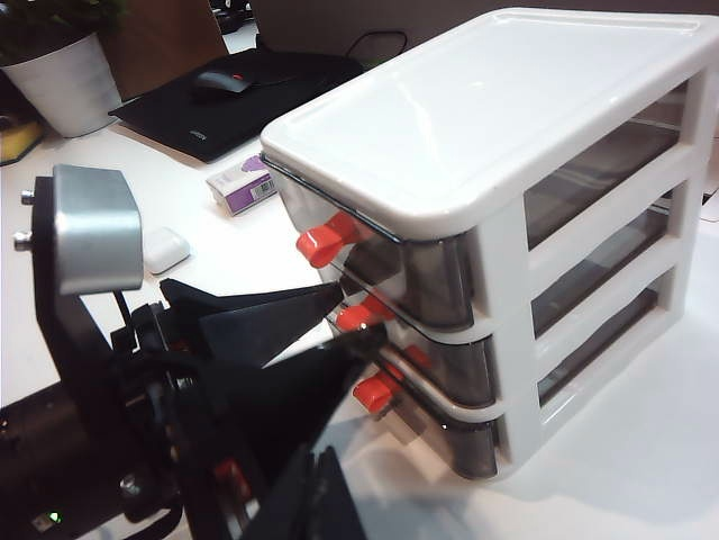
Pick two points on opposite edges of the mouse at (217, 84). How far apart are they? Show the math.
Physical size ≈ 9.4 cm
Opposite edges: (192, 84), (252, 84)
Size in pixels = 252 − 192 = 60 px
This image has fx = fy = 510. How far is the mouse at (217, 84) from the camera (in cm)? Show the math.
Distance = focal length × physical size ÷ size in pixels = 510 × 9.4 ÷ 60 = 79.9 cm
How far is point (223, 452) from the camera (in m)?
0.165
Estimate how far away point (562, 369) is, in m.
0.256
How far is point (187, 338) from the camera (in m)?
0.234
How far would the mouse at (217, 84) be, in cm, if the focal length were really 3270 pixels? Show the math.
Distance = focal length × physical size ÷ size in pixels = 3270 × 9.4 ÷ 60 = 512.3 cm
